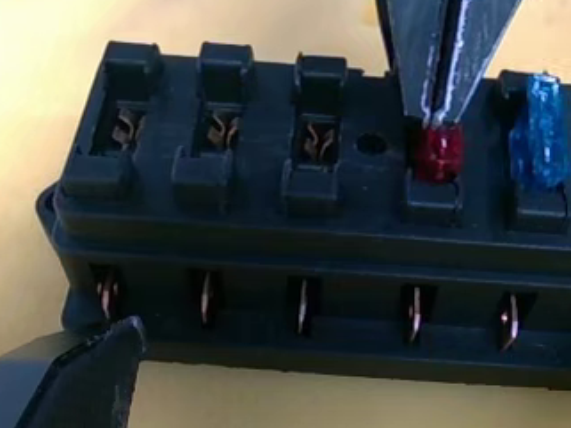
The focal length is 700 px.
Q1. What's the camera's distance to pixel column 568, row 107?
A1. About 115 mm.

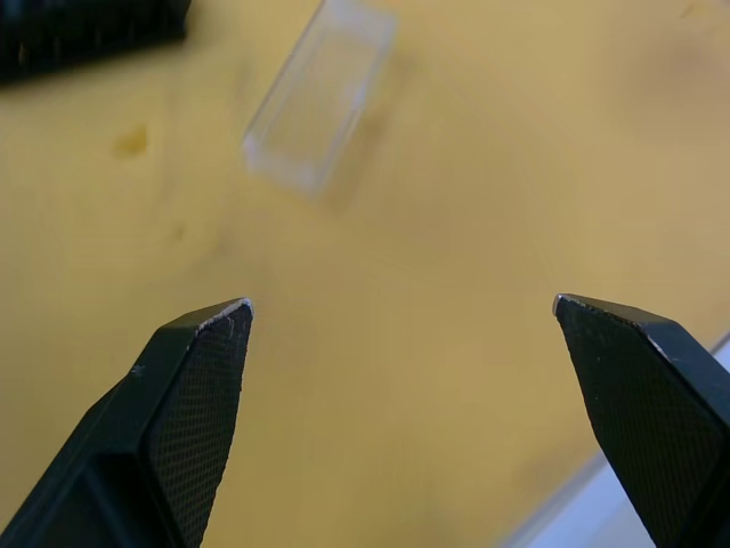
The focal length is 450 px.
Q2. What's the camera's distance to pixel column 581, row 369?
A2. About 94 mm.

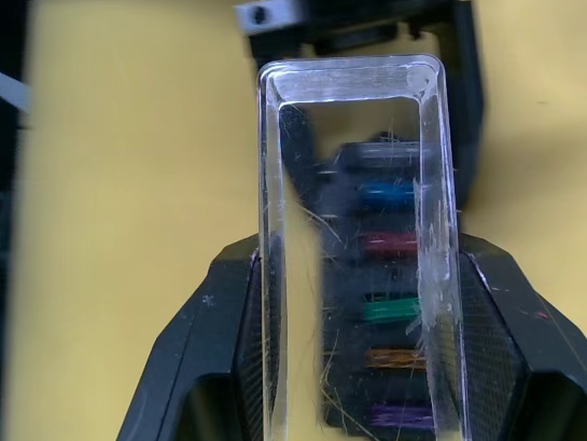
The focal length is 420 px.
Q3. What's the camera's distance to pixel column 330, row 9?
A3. About 129 mm.

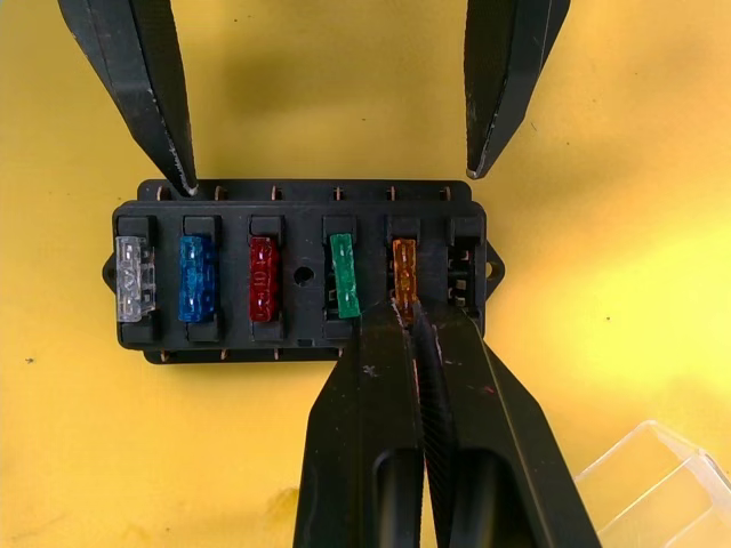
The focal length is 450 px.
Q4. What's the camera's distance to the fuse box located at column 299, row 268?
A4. About 116 mm.

